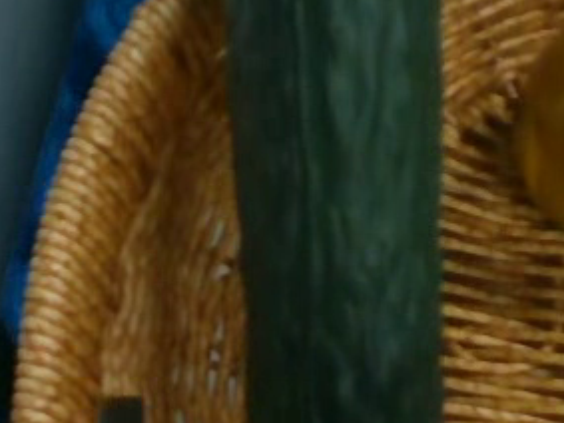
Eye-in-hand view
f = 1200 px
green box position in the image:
Not in this picture.
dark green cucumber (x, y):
335,176
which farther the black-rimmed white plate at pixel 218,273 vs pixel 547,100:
Not in this picture.
